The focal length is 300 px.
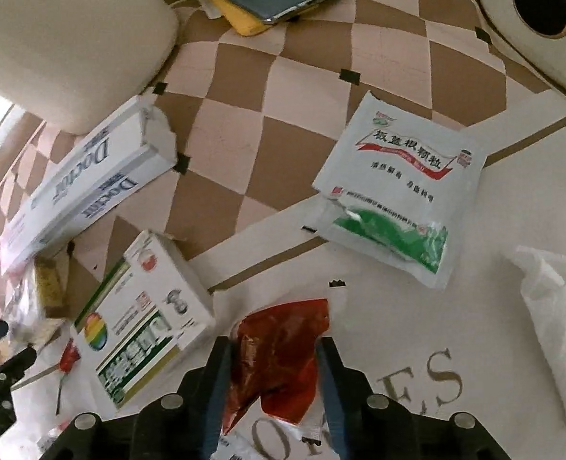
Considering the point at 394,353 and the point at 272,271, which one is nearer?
the point at 394,353

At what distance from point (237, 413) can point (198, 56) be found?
24.0cm

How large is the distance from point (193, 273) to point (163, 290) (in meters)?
0.019

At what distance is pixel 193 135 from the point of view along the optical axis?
180 mm

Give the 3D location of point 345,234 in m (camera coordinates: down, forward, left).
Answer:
(0.002, 0.140, -0.030)

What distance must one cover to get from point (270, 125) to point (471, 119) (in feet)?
0.383

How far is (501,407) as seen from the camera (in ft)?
0.323

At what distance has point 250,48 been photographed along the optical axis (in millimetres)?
184

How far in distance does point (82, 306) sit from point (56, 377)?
0.271ft

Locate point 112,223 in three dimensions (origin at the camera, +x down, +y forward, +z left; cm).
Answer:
(-0.8, 18.4, 12.0)

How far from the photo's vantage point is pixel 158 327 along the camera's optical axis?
0.453 feet

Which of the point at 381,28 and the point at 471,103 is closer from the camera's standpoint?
the point at 471,103

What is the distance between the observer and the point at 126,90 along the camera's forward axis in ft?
0.644

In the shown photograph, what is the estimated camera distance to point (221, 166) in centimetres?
16.8

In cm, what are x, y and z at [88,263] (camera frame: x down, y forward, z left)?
(2.1, 18.4, 14.5)

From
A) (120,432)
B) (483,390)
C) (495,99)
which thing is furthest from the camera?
(495,99)

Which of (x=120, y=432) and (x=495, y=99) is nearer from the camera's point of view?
(x=120, y=432)

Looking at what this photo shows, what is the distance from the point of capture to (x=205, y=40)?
0.199 metres

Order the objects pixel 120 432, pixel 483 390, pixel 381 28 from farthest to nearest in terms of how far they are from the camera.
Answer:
pixel 381 28, pixel 483 390, pixel 120 432

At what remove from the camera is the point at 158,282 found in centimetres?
14.6

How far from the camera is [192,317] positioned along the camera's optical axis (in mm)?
137

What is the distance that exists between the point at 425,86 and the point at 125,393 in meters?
0.249

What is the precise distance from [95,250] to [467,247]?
234 mm
